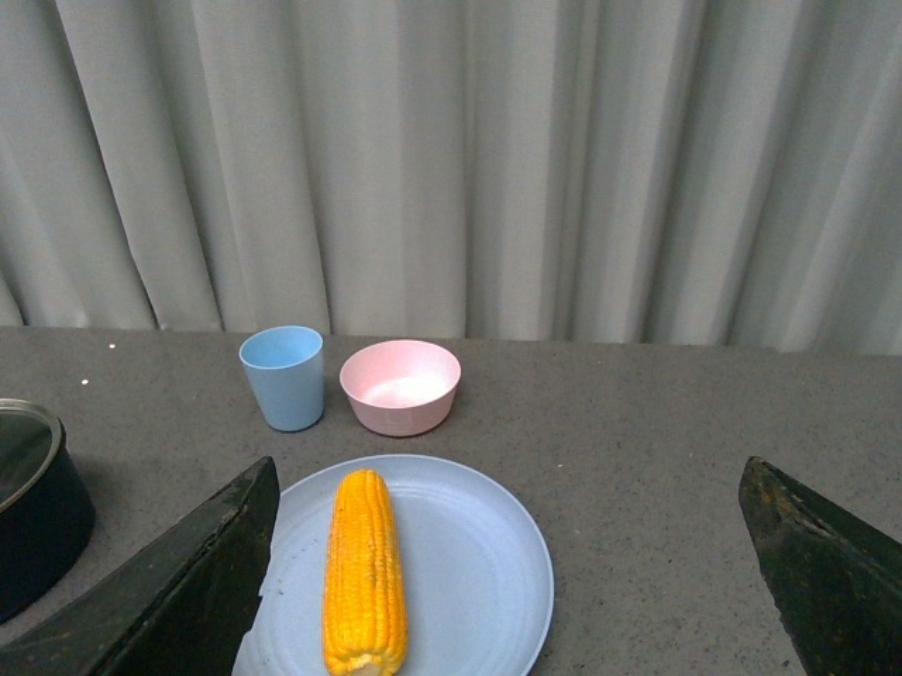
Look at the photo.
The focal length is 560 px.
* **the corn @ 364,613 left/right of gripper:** left
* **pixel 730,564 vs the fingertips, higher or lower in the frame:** lower
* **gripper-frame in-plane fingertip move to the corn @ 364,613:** left: 6 cm, down: 23 cm
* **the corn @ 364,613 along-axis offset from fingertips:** 13 cm
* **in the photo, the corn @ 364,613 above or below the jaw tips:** below
